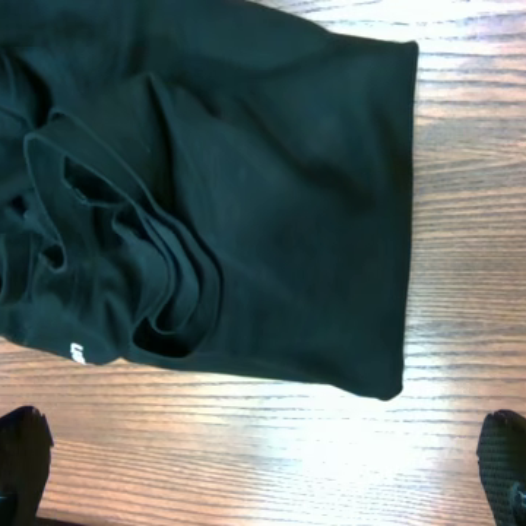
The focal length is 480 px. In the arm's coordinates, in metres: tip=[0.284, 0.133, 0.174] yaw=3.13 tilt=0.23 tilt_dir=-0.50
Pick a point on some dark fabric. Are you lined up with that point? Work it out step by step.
Dark fabric: pixel (145, 212)
Where the gripper would land: (328, 229)
Gap right in the picture ≈ -0.086 m
Gap up in the picture ≈ 0.013 m
Picture right, in the arm's axes = (cos(yaw), sin(yaw)) = (cos(3.13), sin(3.13)) = (-1.000, 0.012)
Picture up, in the arm's axes = (-sin(yaw), cos(yaw)) = (-0.012, -1.000)
Move = gap right × picture right + gap up × picture up = -0.086 × (-1.000, 0.012) + 0.013 × (-0.012, -1.000) = (0.086, -0.014) m
New position = tip + move = (0.284, 0.133) + (0.086, -0.014) = (0.370, 0.119) m
Distance to move = √(0.086² + (-0.014)²) = 0.087 m
Lined up (within 0.02 m)? 0.087 ≥ 0.02, so no
